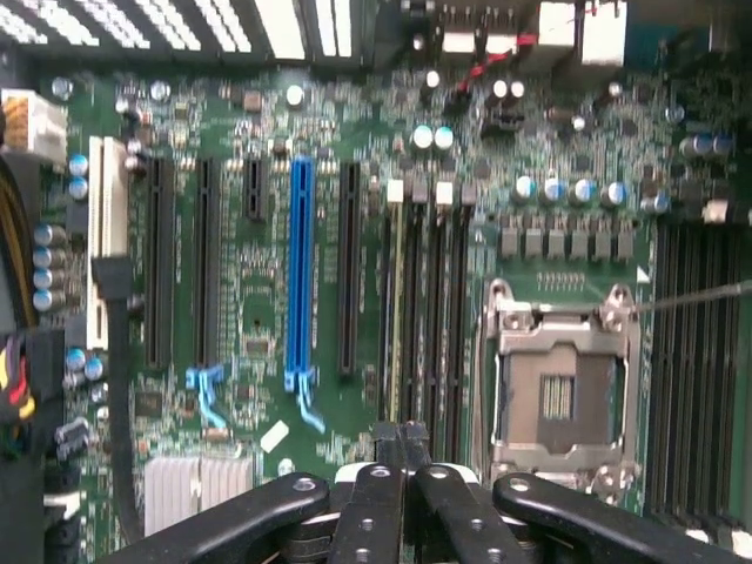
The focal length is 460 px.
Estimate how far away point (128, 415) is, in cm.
20.2
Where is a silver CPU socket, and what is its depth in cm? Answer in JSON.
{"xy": [568, 358], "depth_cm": 20.8}
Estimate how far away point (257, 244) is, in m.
0.21
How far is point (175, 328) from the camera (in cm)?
20.5
